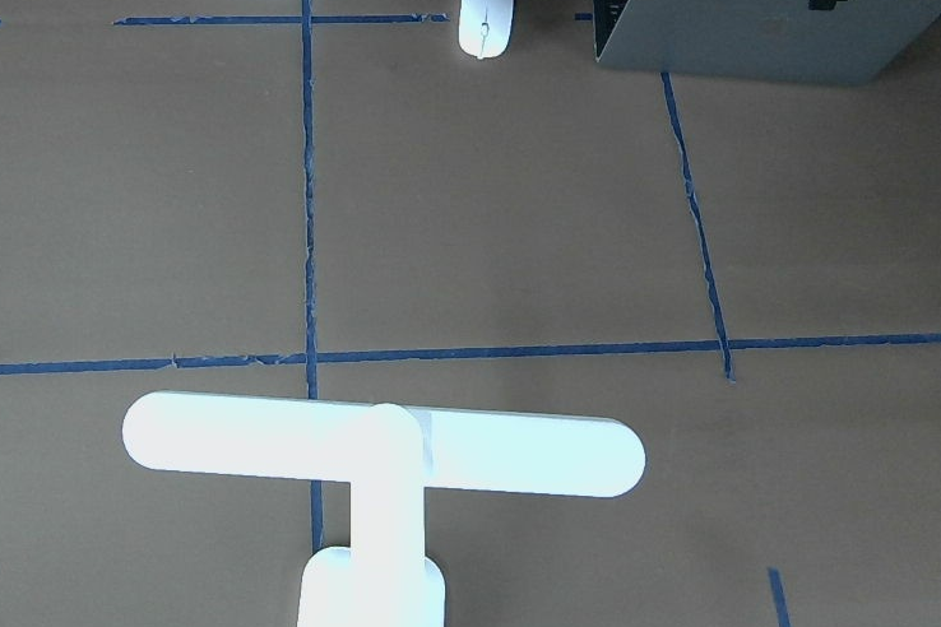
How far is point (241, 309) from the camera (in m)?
0.854
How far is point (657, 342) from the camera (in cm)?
85.9
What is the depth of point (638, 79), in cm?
98.0
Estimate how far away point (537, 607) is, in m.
0.754
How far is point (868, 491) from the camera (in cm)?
80.8
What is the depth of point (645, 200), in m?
0.920
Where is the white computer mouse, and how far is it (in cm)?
(485, 29), 97.2 cm
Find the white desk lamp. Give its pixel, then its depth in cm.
(371, 613), 42.5 cm
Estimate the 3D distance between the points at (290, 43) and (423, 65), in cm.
15.1
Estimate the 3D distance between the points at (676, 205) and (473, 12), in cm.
30.5
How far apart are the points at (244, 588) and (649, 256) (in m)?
0.500
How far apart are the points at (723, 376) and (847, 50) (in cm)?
37.3
